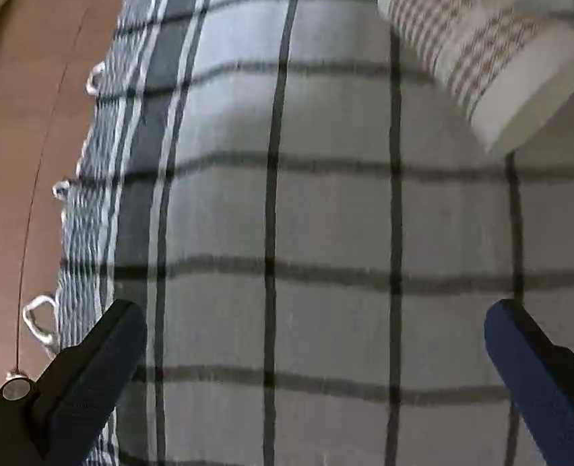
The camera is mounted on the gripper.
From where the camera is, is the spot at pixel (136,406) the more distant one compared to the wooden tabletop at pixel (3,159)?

No

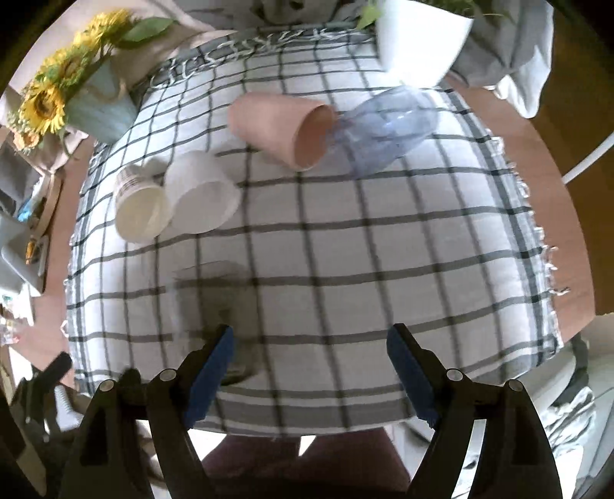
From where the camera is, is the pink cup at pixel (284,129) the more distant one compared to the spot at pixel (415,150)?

No

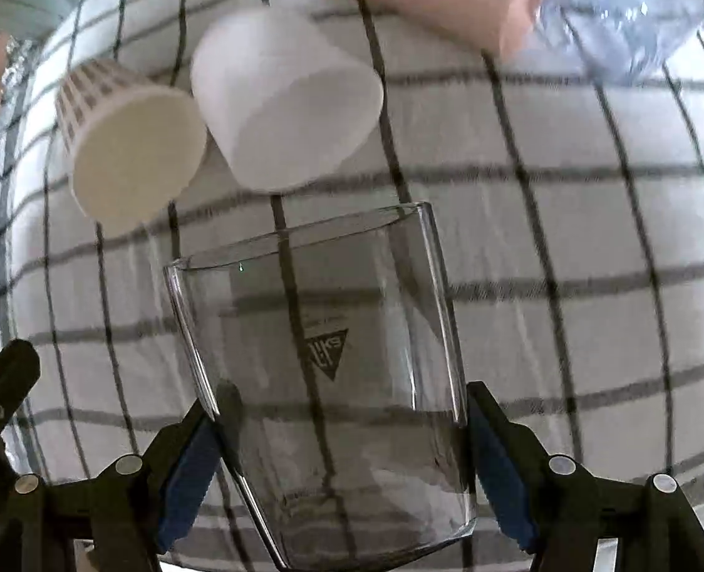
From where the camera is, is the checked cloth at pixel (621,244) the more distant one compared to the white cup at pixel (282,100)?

Yes

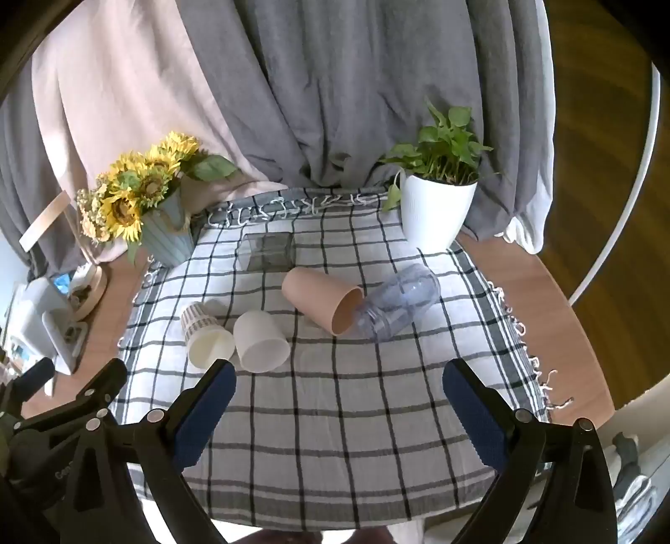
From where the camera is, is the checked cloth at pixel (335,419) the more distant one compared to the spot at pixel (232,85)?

No

